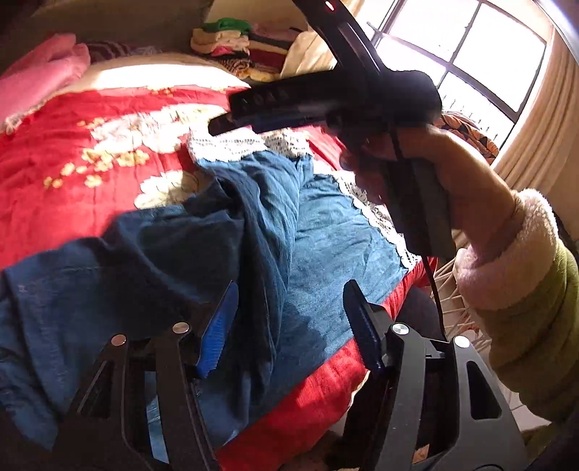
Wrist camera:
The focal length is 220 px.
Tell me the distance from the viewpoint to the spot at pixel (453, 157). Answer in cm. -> That's 9.4cm.
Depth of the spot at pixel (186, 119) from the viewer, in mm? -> Looks like 332mm.
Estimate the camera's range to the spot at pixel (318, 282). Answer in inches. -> Its depth is about 7.7in.
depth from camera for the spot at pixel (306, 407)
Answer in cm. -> The depth is 13.7cm.
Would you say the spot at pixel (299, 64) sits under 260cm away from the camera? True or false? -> True
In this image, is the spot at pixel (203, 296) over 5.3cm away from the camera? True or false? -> True
